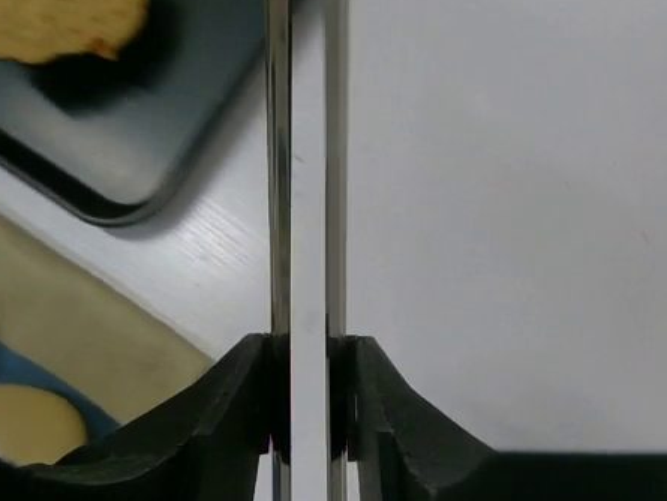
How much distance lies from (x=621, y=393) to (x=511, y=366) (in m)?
0.064

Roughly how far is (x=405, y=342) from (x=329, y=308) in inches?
1.88

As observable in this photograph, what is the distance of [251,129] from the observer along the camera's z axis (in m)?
0.349

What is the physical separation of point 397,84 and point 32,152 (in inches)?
8.65

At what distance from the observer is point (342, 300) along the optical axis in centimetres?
33.7

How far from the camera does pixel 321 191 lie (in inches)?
13.55

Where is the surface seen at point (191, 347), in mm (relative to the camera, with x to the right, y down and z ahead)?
(-80, 55, 329)

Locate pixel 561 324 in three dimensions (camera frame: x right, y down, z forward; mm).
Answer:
(130, 43, 334)

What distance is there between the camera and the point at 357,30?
355 mm

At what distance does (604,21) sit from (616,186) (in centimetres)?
10.0

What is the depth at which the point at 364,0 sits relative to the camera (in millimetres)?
357

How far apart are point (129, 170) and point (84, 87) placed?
58mm

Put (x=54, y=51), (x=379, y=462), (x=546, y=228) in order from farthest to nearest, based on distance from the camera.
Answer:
(x=546, y=228), (x=54, y=51), (x=379, y=462)

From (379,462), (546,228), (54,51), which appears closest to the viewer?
(379,462)

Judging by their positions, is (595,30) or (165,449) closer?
(165,449)

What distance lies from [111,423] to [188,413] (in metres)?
0.262

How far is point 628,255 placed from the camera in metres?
0.338

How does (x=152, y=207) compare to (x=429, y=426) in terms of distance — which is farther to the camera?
(x=152, y=207)

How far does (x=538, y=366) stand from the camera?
0.332 m

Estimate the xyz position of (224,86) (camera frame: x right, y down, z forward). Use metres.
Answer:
(-0.065, -0.097, 0.352)

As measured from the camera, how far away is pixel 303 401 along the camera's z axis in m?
0.329

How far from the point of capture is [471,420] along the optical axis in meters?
0.329

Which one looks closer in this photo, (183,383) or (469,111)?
(183,383)
